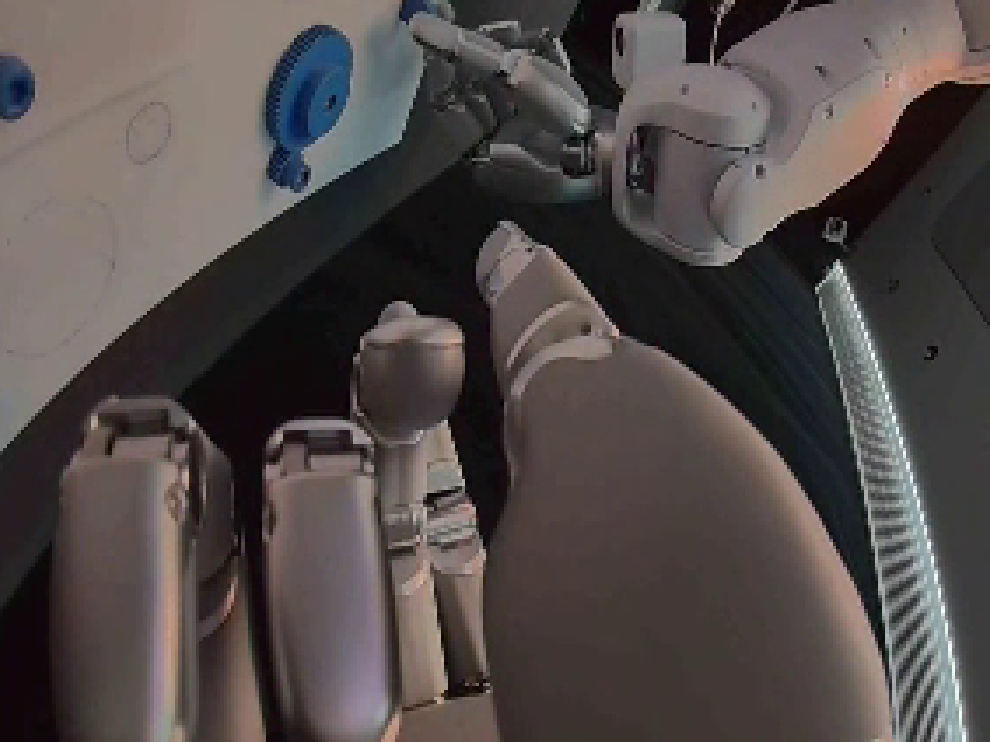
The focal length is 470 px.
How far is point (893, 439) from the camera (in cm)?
169.2
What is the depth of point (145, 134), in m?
0.144
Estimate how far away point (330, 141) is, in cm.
29.1
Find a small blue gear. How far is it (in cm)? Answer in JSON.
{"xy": [309, 82], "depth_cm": 20.9}
